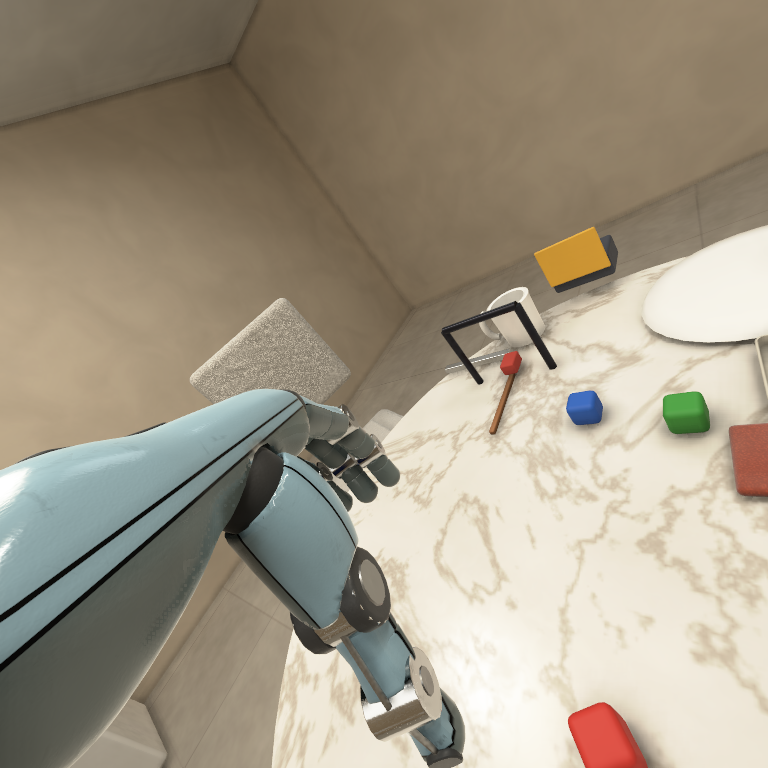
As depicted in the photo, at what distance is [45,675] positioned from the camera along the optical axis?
4.4cm

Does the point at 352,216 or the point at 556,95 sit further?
the point at 352,216

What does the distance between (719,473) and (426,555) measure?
37.9 centimetres

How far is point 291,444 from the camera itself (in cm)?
12.6

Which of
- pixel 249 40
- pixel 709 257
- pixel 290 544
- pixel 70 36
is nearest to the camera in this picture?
pixel 290 544

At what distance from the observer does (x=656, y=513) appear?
1.345 ft

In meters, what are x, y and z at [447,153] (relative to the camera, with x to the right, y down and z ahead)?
(0.495, -1.796, 2.880)

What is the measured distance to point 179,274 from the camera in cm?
254.7

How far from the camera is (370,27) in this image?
2541 millimetres

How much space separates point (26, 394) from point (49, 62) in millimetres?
1744

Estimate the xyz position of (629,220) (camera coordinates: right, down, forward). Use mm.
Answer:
(1696, -1130, 2554)

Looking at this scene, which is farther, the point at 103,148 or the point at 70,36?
the point at 103,148

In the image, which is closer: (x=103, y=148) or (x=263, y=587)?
(x=263, y=587)

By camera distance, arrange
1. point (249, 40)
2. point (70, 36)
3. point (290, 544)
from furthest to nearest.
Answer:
point (249, 40) > point (70, 36) > point (290, 544)

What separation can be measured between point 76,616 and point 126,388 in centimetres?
264.9

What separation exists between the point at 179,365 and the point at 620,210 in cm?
324.7

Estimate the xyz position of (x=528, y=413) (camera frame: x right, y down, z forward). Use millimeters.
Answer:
(255, 52, 652)

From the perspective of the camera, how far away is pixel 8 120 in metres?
2.054

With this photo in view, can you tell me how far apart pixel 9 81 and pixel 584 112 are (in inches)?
126.65

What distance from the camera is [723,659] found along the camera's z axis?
0.990 feet

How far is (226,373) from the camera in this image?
1.316 m

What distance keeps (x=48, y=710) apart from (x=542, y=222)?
11.228 feet

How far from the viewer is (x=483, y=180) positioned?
114.23 inches
